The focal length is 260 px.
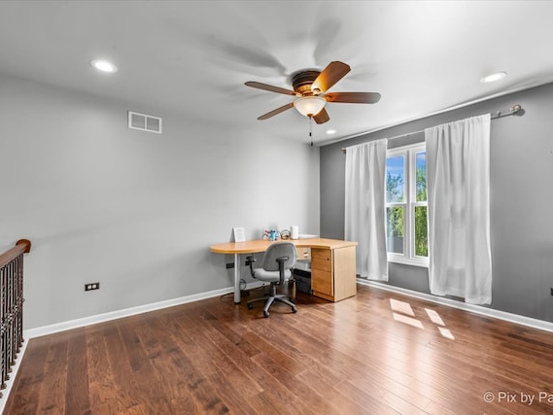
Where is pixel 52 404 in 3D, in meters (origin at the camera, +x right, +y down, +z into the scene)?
(-1.47, 1.30, 1.79)

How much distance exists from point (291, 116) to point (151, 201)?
2.17 meters

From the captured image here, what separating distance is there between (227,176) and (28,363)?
2.87m

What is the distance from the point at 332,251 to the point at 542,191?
7.73 feet

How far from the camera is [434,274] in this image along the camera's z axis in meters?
3.39

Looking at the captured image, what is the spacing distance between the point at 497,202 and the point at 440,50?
1.93 meters

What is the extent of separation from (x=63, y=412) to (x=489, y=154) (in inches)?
177

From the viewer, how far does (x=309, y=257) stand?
3.90m

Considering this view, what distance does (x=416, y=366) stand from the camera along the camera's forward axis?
6.87 ft

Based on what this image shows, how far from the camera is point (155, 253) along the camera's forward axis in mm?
3450

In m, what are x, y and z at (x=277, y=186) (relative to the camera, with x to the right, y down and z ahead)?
(0.03, -0.38, 4.70)

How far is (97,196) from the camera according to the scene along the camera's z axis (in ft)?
10.1

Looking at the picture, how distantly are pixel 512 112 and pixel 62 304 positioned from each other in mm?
5343

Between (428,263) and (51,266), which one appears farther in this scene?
(428,263)

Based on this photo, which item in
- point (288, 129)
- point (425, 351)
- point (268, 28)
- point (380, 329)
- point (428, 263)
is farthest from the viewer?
point (288, 129)

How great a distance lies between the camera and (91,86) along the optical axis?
113 inches

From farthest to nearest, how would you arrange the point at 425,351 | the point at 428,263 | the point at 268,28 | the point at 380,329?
the point at 428,263 → the point at 380,329 → the point at 425,351 → the point at 268,28

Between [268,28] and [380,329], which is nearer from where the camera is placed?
[268,28]

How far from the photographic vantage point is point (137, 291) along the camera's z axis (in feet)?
10.9

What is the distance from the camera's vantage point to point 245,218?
14.1 ft

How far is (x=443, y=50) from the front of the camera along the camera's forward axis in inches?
84.2

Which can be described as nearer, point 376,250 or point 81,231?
point 81,231

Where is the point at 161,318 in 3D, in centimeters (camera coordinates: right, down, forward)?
(-135, 131, 316)
